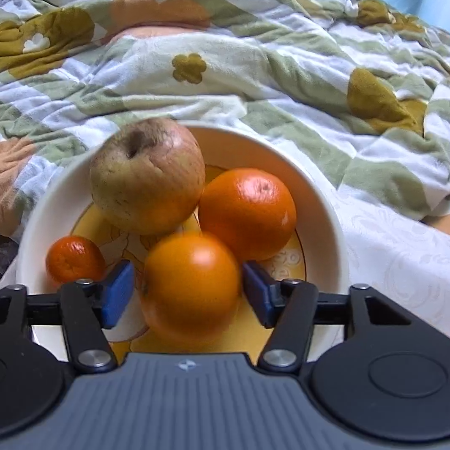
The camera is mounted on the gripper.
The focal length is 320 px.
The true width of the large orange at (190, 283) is 39 mm.
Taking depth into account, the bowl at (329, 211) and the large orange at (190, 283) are 105 mm apart.
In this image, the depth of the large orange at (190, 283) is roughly 114 mm.
